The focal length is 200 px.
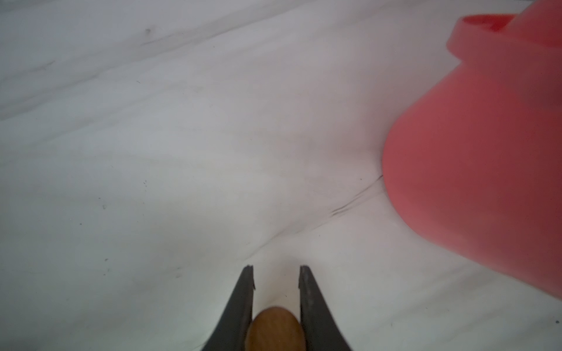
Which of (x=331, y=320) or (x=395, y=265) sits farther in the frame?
(x=395, y=265)

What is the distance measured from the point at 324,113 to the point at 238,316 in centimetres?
20.7

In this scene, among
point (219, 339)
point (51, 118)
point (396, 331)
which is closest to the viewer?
point (219, 339)

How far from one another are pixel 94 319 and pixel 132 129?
7.50 inches

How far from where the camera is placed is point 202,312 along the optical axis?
203mm

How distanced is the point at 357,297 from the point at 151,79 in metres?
0.326

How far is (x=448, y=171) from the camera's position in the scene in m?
0.138

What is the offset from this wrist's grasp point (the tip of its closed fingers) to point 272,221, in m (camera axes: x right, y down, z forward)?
(-0.003, 0.003, 0.119)

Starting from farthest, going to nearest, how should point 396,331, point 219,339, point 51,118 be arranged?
point 51,118
point 396,331
point 219,339

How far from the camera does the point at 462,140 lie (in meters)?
0.123

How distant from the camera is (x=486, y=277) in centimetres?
20.9

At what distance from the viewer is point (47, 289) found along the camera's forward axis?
205 millimetres

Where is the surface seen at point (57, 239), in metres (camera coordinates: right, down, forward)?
(-0.234, 0.072, 0.211)

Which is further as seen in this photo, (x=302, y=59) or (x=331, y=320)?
(x=302, y=59)

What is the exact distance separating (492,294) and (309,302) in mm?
268

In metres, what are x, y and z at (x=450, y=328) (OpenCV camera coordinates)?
(0.181, 0.154, 0.202)

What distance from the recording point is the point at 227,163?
22.1 centimetres

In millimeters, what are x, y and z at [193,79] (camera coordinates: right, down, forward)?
(-96, -99, 234)

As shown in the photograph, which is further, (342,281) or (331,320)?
(342,281)

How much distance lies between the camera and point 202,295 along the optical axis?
0.673ft

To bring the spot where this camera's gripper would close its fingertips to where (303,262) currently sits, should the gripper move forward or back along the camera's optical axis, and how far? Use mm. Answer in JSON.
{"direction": "forward", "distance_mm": 114}

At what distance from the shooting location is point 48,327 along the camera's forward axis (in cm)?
20.1

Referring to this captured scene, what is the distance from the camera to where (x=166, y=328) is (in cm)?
20.1

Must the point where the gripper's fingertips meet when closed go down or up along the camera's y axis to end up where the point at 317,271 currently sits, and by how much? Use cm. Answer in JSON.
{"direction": "down", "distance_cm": 5.1}

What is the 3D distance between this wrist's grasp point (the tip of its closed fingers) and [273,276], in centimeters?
12.6

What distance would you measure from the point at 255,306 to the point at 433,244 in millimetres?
199

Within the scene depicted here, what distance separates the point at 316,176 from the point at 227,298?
153 millimetres
